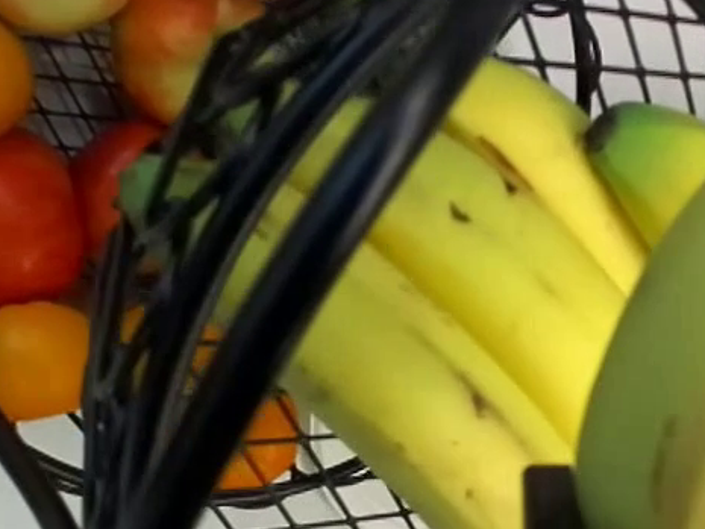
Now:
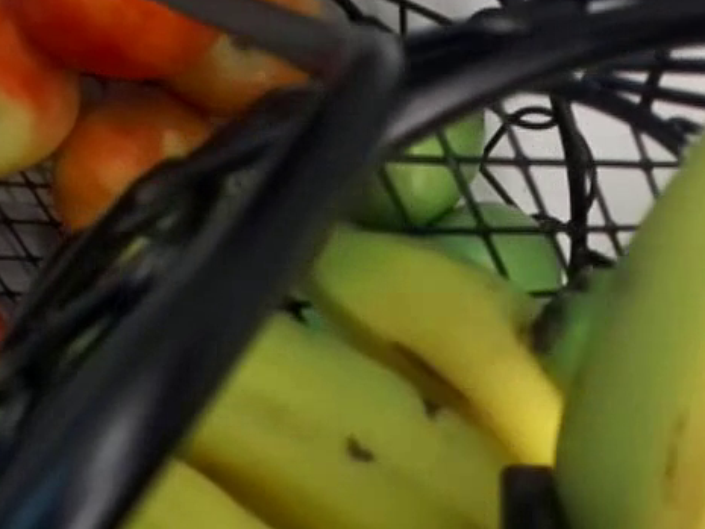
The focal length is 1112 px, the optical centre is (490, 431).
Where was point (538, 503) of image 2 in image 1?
moved
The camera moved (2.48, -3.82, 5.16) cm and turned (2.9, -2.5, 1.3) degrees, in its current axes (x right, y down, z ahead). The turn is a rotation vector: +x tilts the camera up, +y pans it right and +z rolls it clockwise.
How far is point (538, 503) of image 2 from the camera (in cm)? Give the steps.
Same point in image 1: it moved, so can't triangulate
Depth ≈ 15.1 cm
